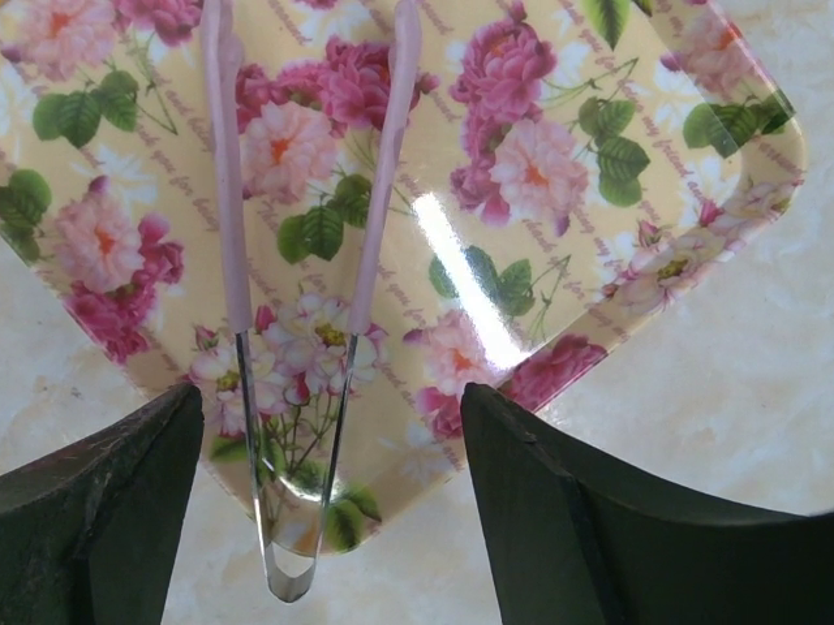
The lateral shift required before the jaws line up with the floral tray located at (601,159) is 87 millimeters to the right.
Relative to the camera, the floral tray sits at a depth of 185 millimeters.
